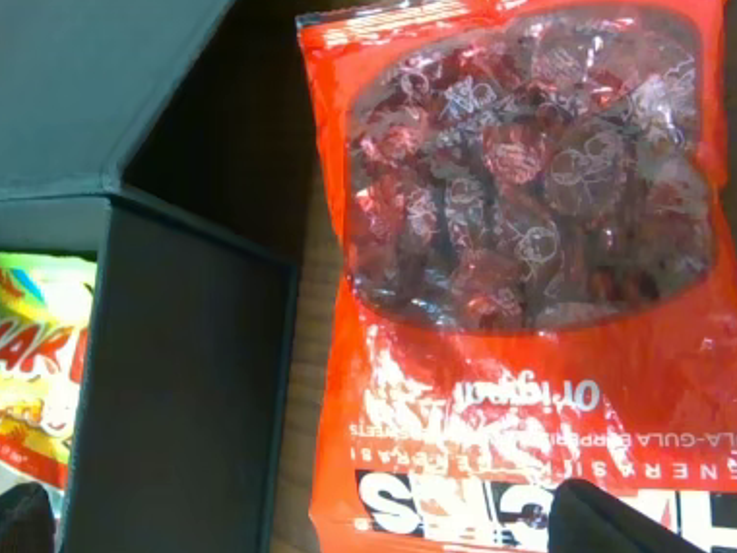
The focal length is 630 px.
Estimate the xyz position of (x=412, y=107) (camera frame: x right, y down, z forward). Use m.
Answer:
(0.011, -0.043, 0.164)

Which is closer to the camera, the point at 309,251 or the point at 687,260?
the point at 687,260

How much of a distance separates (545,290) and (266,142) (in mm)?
119

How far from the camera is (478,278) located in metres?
0.150

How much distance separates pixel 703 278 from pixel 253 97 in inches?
6.19

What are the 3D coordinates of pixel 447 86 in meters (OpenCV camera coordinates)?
(0.019, -0.047, 0.162)

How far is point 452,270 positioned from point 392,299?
0.016 meters

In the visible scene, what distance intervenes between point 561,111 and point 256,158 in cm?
11.0

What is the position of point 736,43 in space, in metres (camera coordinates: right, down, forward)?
(0.089, -0.057, 0.167)

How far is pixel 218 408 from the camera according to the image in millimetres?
174

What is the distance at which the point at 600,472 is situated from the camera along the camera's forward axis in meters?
0.137

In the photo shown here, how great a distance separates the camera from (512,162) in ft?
0.501

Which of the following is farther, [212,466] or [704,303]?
[212,466]

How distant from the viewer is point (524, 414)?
0.468 ft

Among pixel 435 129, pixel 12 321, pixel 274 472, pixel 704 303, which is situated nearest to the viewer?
pixel 704 303

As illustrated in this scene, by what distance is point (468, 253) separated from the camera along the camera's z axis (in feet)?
0.498

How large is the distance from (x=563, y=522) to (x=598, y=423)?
4.9 cm

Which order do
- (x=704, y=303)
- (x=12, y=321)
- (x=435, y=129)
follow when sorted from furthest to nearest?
1. (x=12, y=321)
2. (x=435, y=129)
3. (x=704, y=303)

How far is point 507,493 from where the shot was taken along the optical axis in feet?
0.478

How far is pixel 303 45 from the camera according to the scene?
0.184 m

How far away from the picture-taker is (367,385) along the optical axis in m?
0.157

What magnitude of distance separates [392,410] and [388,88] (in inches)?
3.26
